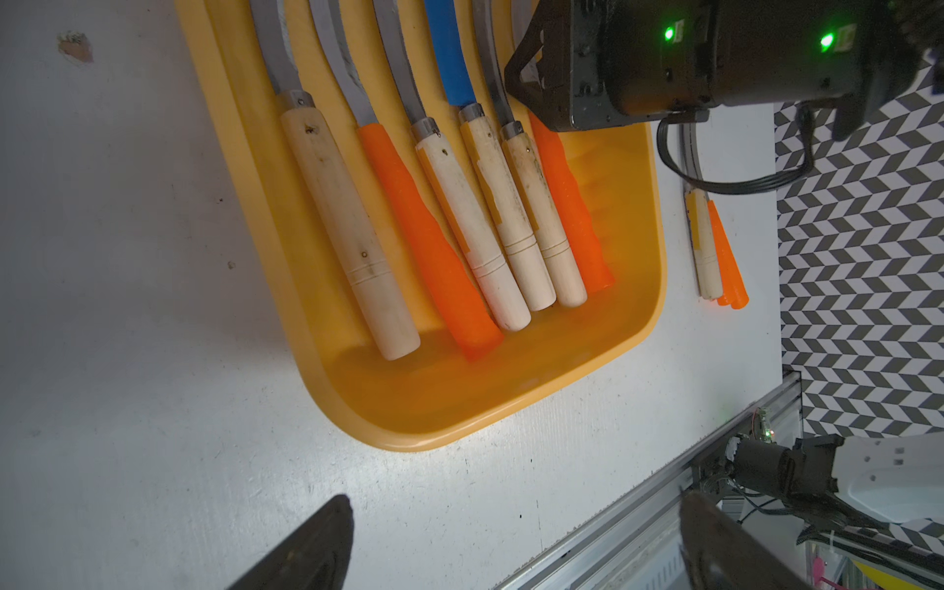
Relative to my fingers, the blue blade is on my left.
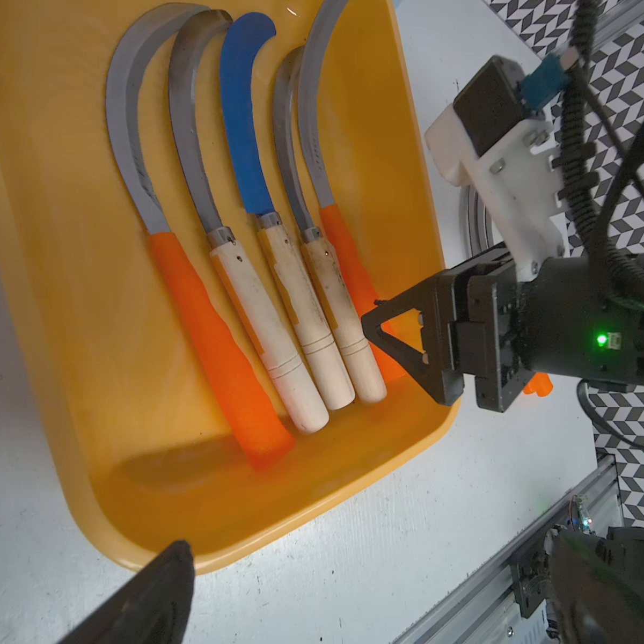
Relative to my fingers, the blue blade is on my left.
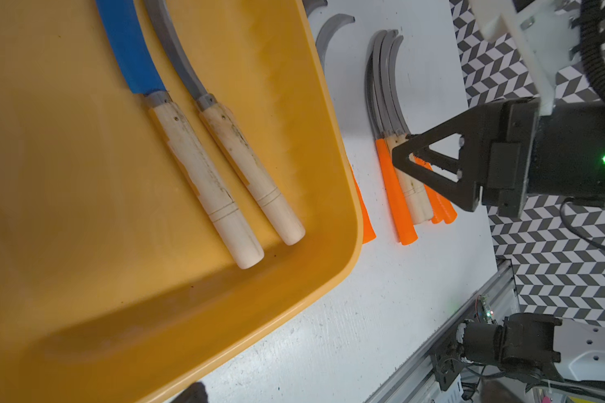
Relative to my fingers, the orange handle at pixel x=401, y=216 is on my right.
